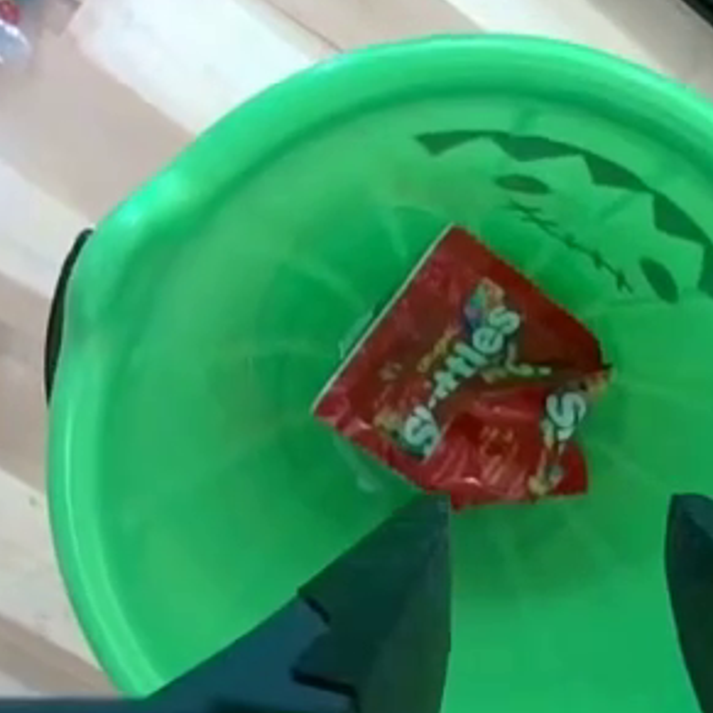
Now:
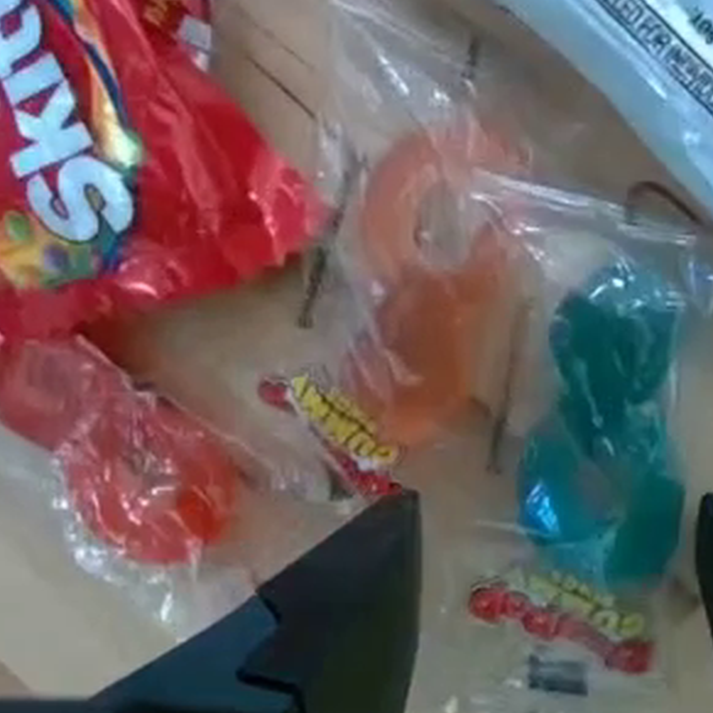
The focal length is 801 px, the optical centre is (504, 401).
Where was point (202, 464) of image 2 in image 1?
out of view
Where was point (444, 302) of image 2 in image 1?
out of view
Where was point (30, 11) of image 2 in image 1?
out of view
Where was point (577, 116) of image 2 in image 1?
out of view
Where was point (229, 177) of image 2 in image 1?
out of view
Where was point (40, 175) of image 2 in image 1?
out of view
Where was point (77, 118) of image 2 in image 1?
out of view
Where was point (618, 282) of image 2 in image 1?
out of view
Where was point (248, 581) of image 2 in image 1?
out of view
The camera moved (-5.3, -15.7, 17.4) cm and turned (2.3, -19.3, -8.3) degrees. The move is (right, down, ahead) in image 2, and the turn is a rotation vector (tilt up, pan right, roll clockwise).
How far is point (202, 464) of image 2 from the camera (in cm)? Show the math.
In image 1: out of view, so can't triangulate
Depth by eye ≈ 12.4 cm
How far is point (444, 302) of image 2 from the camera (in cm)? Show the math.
In image 1: out of view, so can't triangulate
Depth by eye ≈ 11.3 cm
